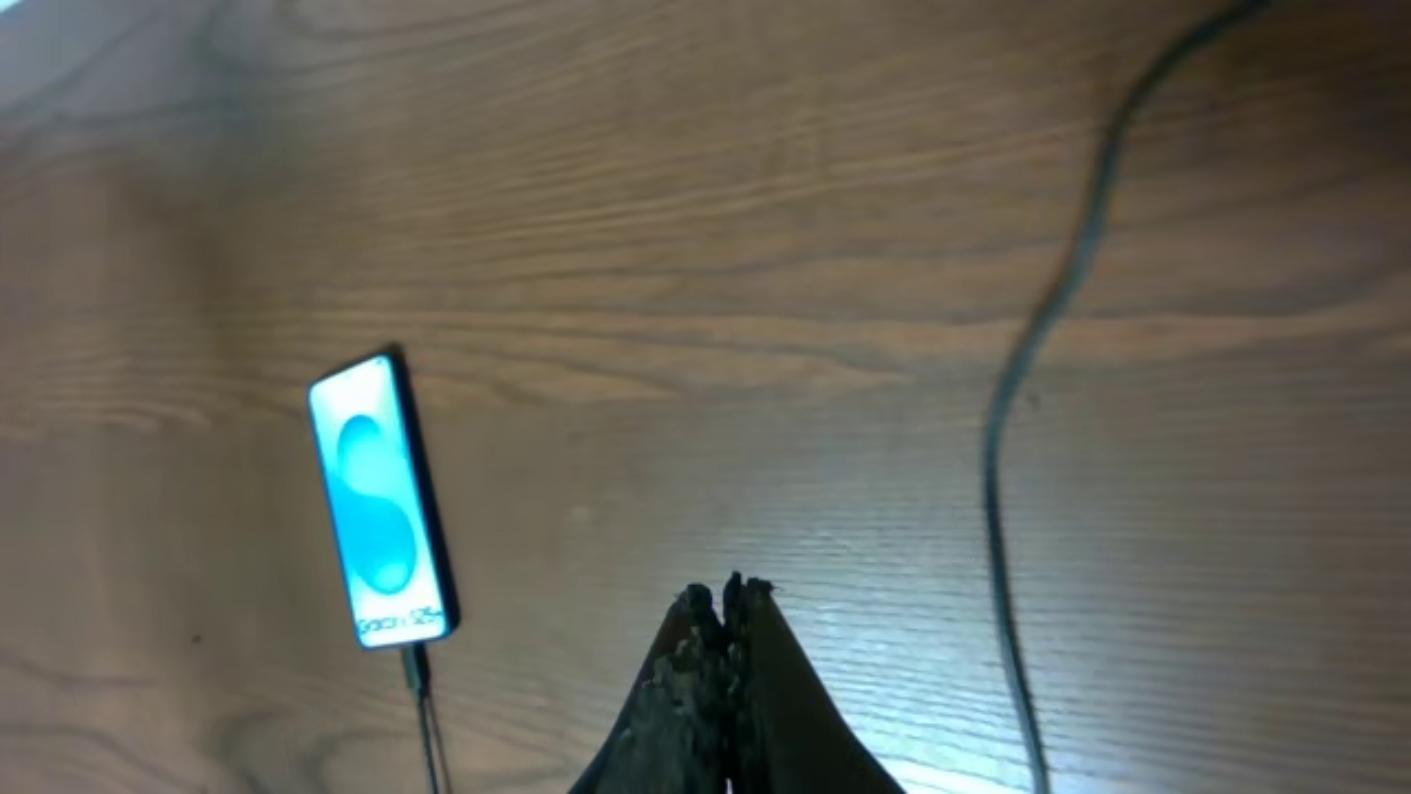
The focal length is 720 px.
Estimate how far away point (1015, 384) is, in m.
0.262
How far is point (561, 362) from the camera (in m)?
0.349
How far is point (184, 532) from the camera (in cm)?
48.6
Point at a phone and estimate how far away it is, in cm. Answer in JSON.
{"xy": [389, 539], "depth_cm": 39.0}
